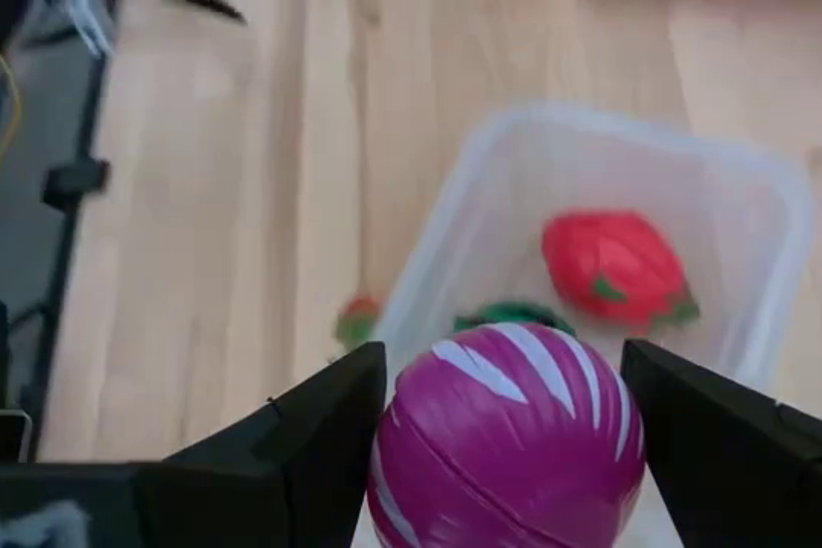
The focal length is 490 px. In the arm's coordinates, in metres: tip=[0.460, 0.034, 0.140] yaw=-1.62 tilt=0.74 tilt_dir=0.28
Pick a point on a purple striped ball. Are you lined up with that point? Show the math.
Purple striped ball: pixel (507, 442)
Spot straight below the gripper: (503, 360)
Offset right in the picture ≈ 0.006 m
Offset up in the picture ≈ -0.018 m
Picture right, in the arm's axes = (cos(yaw), sin(yaw)) = (cos(-1.62), sin(-1.62)) = (-0.049, -0.999)
Picture up, in the arm's axes = (-sin(yaw), cos(yaw)) = (0.999, -0.049)
Move = offset right × picture right + offset up × picture up = 0.006 × (-0.049, -0.999) + (-0.018) × (0.999, -0.049) = (-0.018, -0.005) m
New position = tip + move = (0.460, 0.034) + (-0.018, -0.005) = (0.442, 0.029) m
Length of the move = √((-0.018)² + (-0.005)²) = 0.019 m
Lined up (within 0.02 m)? 0.019 < 0.02, so yes
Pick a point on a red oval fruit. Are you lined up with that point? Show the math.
Red oval fruit: pixel (612, 262)
Spot straight below the gripper: (503, 360)
Offset right in the picture ≈ 0.028 m
Offset up in the picture ≈ 0.054 m
Picture right, in the arm's axes = (cos(yaw), sin(yaw)) = (cos(-1.62), sin(-1.62)) = (-0.049, -0.999)
Picture up, in the arm's axes = (-sin(yaw), cos(yaw)) = (0.999, -0.049)
Move = offset right × picture right + offset up × picture up = 0.028 × (-0.049, -0.999) + 0.054 × (0.999, -0.049) = (0.053, -0.031) m
New position = tip + move = (0.460, 0.034) + (0.053, -0.031) = (0.513, 0.003) m
Length of the move = √(0.053² + (-0.031)²) = 0.061 m
Lined up (within 0.02 m)? 0.061 ≥ 0.02, so no
